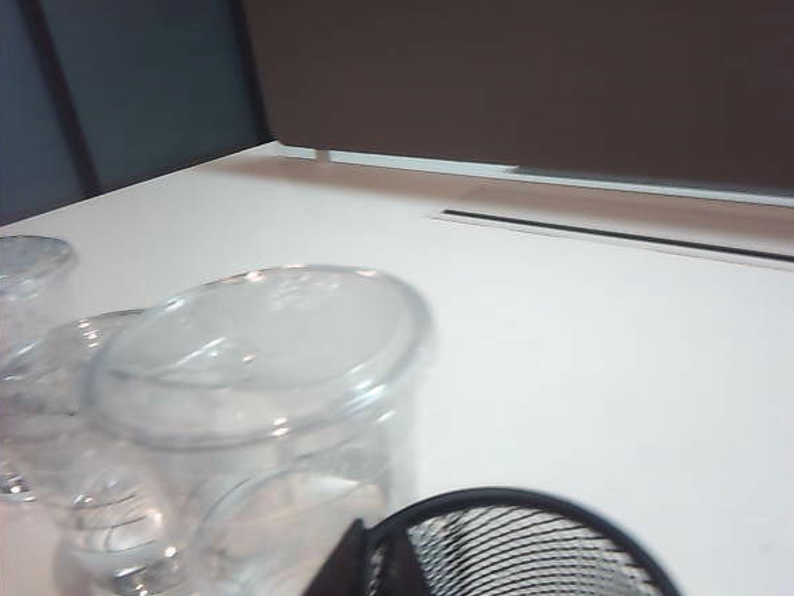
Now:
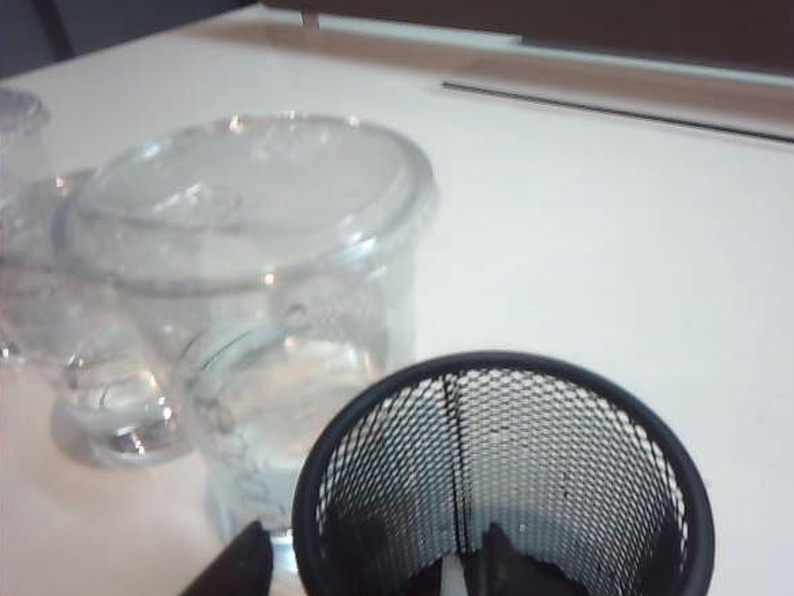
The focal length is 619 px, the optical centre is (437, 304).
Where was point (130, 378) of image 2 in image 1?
[136, 517]
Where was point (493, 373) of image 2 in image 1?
[493, 511]
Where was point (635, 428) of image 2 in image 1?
[630, 570]
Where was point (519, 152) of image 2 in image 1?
[518, 274]
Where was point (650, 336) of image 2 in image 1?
[654, 459]
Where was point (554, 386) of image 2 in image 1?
[552, 525]
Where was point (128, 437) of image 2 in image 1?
[129, 578]
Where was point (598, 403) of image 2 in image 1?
[594, 542]
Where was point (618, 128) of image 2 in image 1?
[612, 250]
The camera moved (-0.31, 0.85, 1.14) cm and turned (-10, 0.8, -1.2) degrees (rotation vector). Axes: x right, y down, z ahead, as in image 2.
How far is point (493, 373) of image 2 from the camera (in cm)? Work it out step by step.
Same point in image 1: (493, 511)
Lens distortion: small
Without the rotation = (493, 511) rotated by (10, -0.8, 1.2) degrees = (479, 397)
Shift in y = 397 - 373 = 24 px
Pixels from centre = 397 - 304 = 93 px
Depth = (focal length * move down - pixels from centre * move ahead) / shift = (619 * 0.85 - 93 * 1.14) / 24 = (526.15 - 106.02) / 24 = 420.13 / 24 = 17.5 cm
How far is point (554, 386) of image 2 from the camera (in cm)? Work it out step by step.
Same point in image 1: (552, 525)
Lens distortion: small
Without the rotation = (552, 525) rotated by (10, -0.8, 1.2) degrees = (535, 411)
Shift in y = 411 - 386 = 25 px
Pixels from centre = 411 - 304 = 107 px
Depth = (focal length * move down - pixels from centre * move ahead) / shift = (619 * 0.85 - 107 * 1.14) / 25 = (526.15 - 121.98) / 25 = 404.17 / 25 = 16.2 cm
